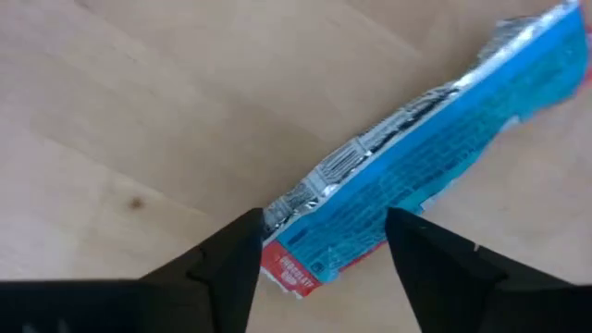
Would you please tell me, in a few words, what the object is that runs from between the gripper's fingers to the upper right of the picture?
a bar-shaped item in a shiny wrapper
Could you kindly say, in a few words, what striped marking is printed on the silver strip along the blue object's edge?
a barcode
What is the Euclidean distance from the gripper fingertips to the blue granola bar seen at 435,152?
The fingertips are 4.4 centimetres from the blue granola bar seen at 435,152.
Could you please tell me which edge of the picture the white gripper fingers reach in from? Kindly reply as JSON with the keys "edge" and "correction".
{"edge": "bottom", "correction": "The gripper fingers are black, not white."}
